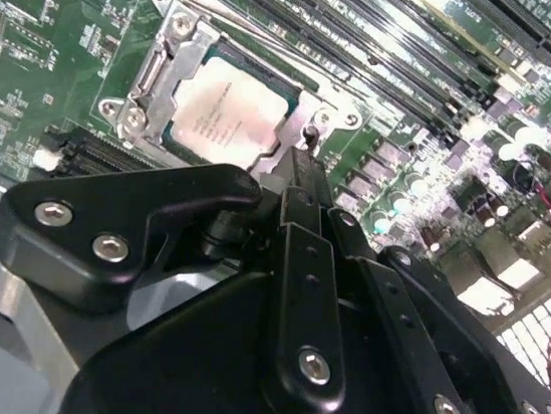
1. How far off is the point at 321,182 from the point at 203,35 in centimeters? Round it. Just the number.
8
2. Could you estimate how far the point at 203,35 is from the camera in centimeters? Round it. Just the number.
16
3. What distance separates the point at 273,0 from the camera in centimeters? Round it. Just the number.
15
4. I need to know which is nearer the camera, the point at 186,212 or the point at 101,10.
point at 186,212
5. Find the distance between the point at 174,174 and the camera. [centimeters] Round it. Just the number.
10
6. Order the point at 192,377 and the point at 321,182 by distance to the camera: which is closest?
point at 192,377
